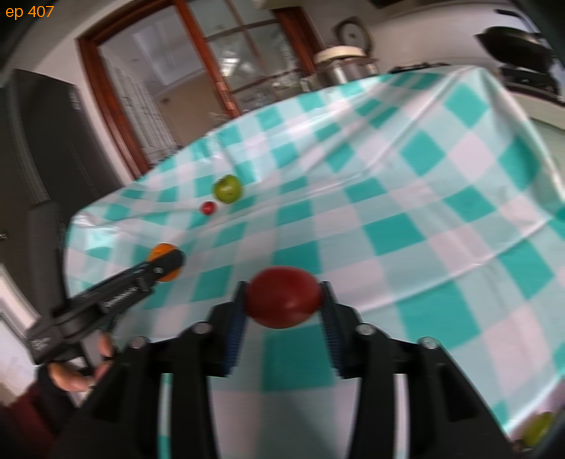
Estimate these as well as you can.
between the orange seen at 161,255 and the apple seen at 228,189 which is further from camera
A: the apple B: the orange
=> A: the apple
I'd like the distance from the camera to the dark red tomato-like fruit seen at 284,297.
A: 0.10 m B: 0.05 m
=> A: 0.10 m
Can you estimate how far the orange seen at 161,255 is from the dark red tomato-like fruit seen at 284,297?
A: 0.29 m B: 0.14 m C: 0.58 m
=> B: 0.14 m
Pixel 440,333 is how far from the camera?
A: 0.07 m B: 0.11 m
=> B: 0.11 m
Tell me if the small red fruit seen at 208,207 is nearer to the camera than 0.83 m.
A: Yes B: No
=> A: Yes
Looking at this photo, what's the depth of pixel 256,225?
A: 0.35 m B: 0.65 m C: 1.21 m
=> A: 0.35 m
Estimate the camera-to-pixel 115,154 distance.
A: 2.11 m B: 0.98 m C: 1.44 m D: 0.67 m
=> B: 0.98 m
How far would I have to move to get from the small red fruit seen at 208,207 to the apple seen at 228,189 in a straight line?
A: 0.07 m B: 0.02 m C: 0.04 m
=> A: 0.07 m
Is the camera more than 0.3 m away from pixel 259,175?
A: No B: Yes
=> B: Yes
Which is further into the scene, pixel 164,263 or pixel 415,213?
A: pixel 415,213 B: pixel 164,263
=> A: pixel 415,213
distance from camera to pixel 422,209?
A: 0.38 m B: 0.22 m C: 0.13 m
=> B: 0.22 m
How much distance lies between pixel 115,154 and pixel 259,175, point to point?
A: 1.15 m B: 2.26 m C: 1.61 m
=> A: 1.15 m
